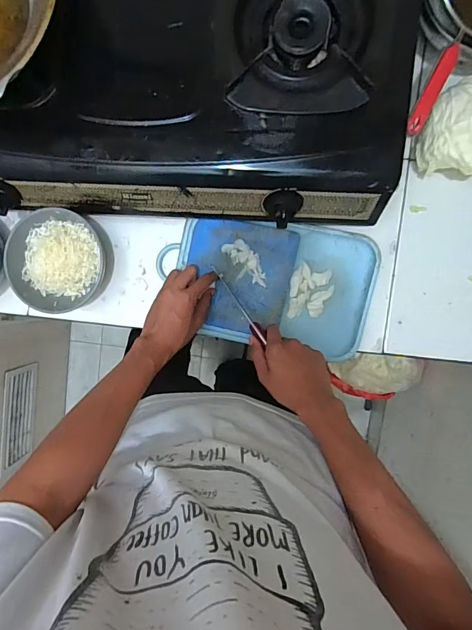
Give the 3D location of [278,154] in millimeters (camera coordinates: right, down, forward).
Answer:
(52, -211, 540)

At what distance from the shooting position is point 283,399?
539 mm

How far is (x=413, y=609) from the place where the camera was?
0.366m

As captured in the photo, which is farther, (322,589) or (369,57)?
(369,57)

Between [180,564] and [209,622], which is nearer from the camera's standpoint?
[209,622]

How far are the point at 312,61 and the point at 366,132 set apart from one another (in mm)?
126

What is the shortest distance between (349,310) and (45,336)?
1.013 m

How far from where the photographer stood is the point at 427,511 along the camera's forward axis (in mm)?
1042

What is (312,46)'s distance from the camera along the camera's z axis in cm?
53.1

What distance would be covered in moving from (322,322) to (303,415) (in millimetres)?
193

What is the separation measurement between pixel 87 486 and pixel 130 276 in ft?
1.190

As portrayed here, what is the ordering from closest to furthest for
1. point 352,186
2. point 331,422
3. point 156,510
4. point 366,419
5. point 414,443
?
point 156,510 → point 331,422 → point 352,186 → point 414,443 → point 366,419

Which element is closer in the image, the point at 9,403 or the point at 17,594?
the point at 17,594

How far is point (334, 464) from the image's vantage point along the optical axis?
468 mm

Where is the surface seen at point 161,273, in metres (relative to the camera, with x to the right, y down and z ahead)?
(-0.129, -0.068, 0.652)

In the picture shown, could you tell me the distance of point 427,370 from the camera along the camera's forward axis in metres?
1.147

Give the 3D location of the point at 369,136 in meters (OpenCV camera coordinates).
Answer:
(0.166, -0.227, 0.540)

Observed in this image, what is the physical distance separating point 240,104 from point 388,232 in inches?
12.03

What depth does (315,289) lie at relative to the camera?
0.649 meters

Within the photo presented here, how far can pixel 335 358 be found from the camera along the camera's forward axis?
2.151 feet

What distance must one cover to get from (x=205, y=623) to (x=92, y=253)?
0.516 m

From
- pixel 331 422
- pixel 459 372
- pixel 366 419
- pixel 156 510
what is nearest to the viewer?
pixel 156 510

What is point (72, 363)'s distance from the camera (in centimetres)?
144.8
